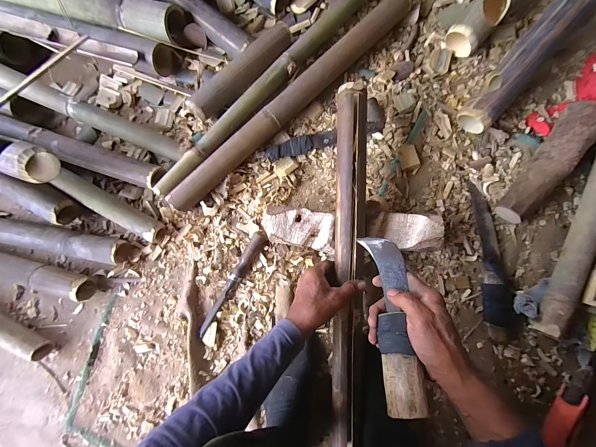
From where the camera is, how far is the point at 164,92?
62.9cm

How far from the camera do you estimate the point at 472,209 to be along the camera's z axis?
1.728ft

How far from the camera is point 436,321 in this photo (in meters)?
0.304

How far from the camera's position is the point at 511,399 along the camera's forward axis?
18.11 inches

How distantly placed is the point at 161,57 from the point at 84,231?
16.93 inches

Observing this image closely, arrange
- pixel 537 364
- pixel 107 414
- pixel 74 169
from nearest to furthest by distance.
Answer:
pixel 537 364 → pixel 107 414 → pixel 74 169

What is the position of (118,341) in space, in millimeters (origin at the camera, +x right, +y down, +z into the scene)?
(-381, 250, 557)

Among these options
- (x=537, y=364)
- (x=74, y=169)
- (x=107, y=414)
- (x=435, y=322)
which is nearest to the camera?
(x=435, y=322)

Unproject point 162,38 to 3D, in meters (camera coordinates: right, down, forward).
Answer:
(-0.296, -0.405, 0.573)

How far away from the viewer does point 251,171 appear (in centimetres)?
57.4

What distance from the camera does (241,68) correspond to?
541 mm

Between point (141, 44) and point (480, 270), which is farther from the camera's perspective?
point (141, 44)

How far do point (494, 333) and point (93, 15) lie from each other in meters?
1.072

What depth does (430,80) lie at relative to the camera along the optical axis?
568 mm

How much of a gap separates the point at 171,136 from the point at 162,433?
570 millimetres

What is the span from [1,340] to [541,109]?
120.9 centimetres

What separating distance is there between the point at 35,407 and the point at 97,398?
5.58 inches

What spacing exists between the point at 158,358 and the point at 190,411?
0.971ft

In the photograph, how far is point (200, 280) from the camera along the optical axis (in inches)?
21.83

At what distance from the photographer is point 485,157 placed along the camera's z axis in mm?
530

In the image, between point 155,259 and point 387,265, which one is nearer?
point 387,265

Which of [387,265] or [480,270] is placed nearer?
[387,265]

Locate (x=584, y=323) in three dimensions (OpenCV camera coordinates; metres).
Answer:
(0.509, 0.177, 0.465)
